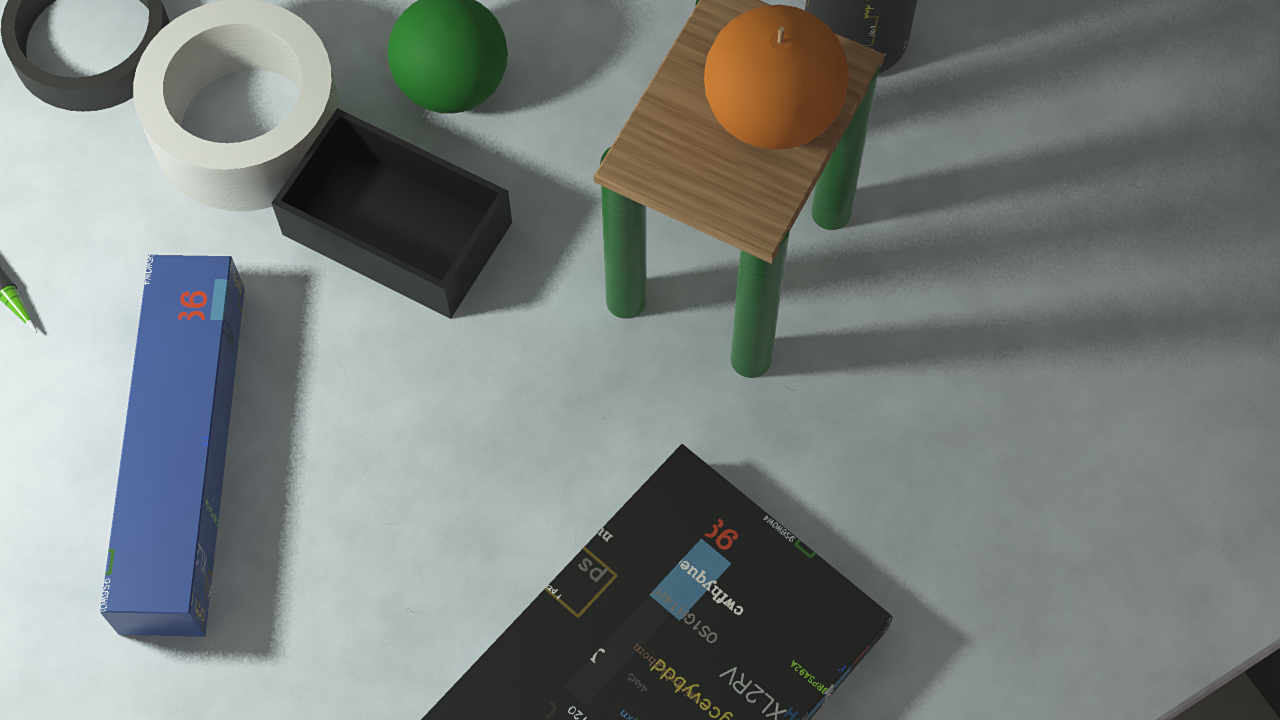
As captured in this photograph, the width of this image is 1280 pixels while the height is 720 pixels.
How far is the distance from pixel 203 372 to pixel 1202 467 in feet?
1.720

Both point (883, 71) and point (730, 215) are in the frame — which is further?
point (883, 71)

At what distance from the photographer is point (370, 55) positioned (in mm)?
1188

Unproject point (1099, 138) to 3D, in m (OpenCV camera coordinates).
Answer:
(0.260, -0.125, 1.164)

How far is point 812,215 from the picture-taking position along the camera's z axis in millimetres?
1143

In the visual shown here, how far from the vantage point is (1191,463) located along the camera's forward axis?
1.085 metres

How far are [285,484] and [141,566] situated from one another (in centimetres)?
9.3

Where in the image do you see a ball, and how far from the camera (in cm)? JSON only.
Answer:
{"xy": [447, 54], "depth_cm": 111.6}

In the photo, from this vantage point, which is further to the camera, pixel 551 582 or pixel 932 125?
pixel 932 125

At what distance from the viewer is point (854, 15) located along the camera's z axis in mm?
1118

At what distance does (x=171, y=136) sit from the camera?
3.646ft

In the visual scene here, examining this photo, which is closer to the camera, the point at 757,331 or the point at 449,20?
the point at 757,331

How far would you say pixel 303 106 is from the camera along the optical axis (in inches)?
44.04

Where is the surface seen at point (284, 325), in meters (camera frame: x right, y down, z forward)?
(-0.193, -0.019, 1.119)

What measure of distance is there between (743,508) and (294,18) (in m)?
0.372

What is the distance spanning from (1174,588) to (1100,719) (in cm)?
8.1

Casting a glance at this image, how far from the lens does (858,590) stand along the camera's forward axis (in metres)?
1.034

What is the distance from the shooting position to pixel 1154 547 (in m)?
1.066
